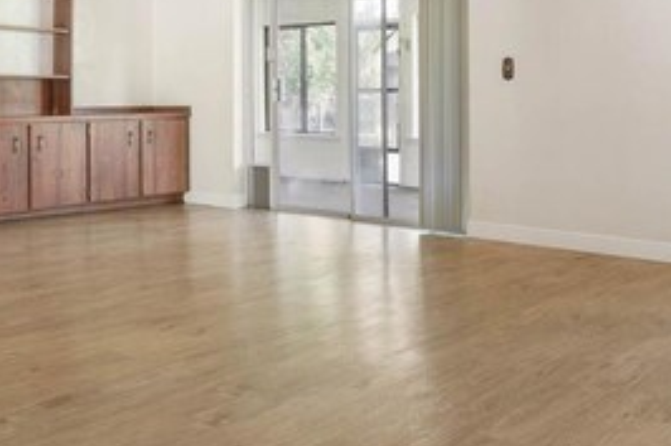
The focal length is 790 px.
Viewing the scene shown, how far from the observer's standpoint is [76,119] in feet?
23.7

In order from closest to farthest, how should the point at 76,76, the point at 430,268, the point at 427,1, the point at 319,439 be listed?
the point at 319,439 < the point at 430,268 < the point at 427,1 < the point at 76,76

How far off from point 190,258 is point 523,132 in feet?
7.79

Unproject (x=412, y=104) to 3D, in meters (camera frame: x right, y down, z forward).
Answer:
(0.67, -1.02, 6.58)

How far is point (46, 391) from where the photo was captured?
2995 mm

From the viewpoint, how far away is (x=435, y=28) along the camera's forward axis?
5800mm

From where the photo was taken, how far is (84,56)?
7877 mm

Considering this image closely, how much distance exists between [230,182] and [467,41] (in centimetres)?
305

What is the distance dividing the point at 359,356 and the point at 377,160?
3772mm

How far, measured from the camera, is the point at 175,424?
2.64 meters

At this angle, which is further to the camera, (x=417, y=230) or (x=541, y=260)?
(x=417, y=230)

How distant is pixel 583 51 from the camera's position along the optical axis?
494 centimetres

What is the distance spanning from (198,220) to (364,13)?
88.9 inches

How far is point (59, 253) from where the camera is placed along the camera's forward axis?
561cm

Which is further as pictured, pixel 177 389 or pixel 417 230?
pixel 417 230

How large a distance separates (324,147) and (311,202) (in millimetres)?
1115

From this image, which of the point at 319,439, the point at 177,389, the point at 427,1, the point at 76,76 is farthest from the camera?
the point at 76,76

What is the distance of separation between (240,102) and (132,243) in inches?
86.4

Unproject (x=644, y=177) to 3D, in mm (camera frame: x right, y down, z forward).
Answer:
(1963, -283, 4751)

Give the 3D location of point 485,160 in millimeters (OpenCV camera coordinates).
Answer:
(1111, -467, 5647)

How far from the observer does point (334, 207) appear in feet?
24.2

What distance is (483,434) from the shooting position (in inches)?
94.8

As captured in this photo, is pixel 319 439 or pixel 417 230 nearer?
pixel 319 439
